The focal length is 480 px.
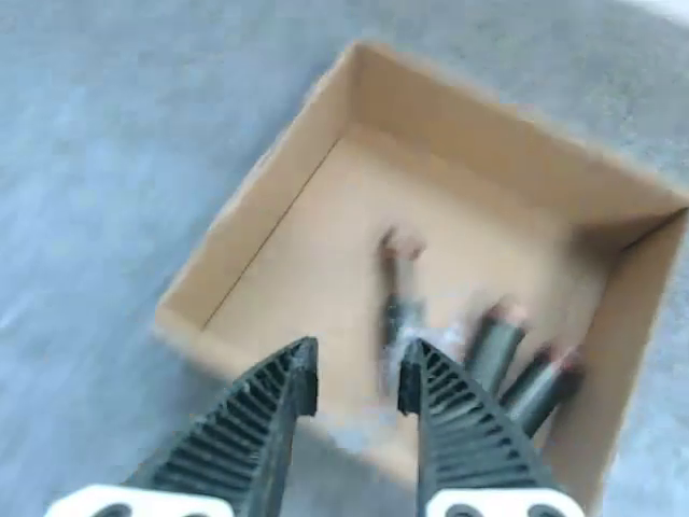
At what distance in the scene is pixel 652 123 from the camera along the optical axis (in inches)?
10.24

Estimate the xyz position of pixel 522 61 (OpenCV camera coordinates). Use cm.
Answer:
(9.1, -10.8, 26.8)

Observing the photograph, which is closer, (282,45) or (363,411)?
(363,411)

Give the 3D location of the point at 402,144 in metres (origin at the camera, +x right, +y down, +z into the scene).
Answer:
(0.022, -0.057, 0.242)

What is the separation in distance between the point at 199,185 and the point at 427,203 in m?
0.109

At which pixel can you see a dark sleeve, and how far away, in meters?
(396, 308), 0.207 meters

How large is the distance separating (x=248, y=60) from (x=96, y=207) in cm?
10.8

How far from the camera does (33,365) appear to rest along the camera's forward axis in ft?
0.641

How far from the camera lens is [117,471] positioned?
0.185m

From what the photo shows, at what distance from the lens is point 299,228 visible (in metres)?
0.221

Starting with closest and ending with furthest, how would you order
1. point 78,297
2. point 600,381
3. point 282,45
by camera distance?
point 600,381 < point 78,297 < point 282,45

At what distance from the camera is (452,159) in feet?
0.788

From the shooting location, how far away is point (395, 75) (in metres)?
0.215

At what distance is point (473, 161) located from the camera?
0.235 meters

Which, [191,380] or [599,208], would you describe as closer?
[191,380]

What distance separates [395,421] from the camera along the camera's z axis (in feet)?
0.645

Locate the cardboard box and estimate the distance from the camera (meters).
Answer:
(268,204), 0.197 meters

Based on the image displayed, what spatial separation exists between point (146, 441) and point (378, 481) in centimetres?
9.2

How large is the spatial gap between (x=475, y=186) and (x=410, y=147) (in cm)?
3.8
